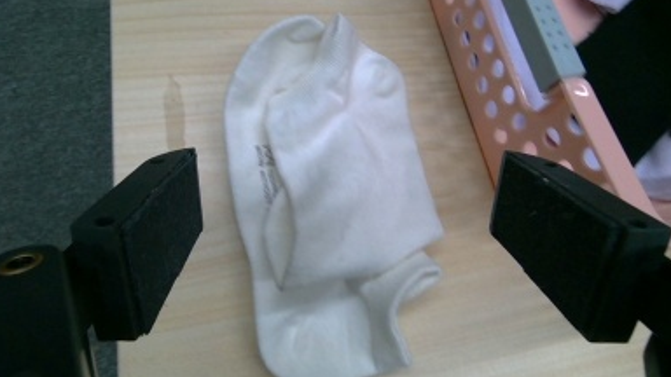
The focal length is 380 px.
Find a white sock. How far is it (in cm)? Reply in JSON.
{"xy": [327, 215], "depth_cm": 16.1}
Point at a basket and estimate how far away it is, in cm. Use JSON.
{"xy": [518, 109], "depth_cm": 18.2}
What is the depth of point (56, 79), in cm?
86.8
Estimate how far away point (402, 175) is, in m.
0.185
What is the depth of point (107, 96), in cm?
87.2
